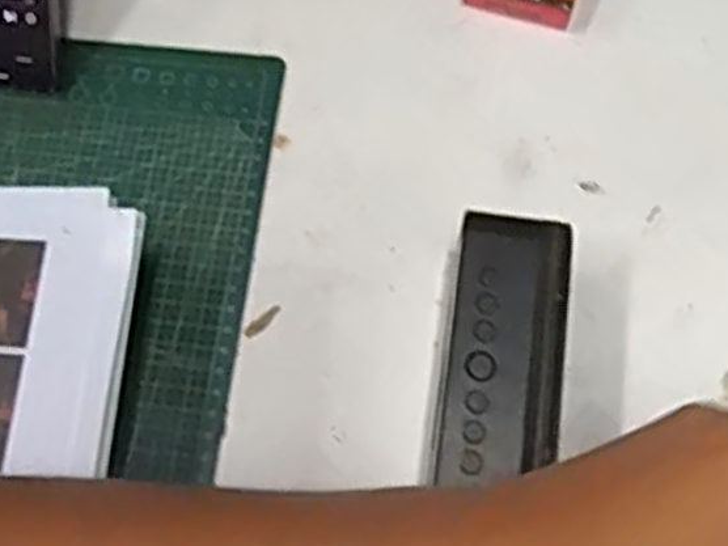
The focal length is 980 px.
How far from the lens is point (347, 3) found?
1.713ft

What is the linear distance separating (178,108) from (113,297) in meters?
0.142

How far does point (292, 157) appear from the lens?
49.5 centimetres

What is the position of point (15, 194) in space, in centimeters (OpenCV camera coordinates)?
(-15.5, -3.5, 42.5)

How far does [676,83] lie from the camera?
0.508 meters

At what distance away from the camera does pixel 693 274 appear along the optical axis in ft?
1.545

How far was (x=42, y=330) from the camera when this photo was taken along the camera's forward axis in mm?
398

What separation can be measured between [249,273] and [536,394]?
0.520 feet

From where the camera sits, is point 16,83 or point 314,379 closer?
point 314,379

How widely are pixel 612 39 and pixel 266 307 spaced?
0.752 ft

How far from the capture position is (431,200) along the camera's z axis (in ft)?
1.577

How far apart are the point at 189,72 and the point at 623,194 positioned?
0.755 feet

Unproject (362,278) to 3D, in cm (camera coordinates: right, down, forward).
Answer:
(-0.2, 0.2, 47.2)

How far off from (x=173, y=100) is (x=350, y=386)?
177mm

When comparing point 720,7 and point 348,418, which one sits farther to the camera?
point 720,7

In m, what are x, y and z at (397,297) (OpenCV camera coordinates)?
(0.015, 0.011, 0.464)

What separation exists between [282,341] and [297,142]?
104 millimetres

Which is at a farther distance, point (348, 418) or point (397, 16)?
point (397, 16)

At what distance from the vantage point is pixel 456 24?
518mm

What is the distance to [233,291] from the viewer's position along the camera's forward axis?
472 mm

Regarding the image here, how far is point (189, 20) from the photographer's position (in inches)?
20.69
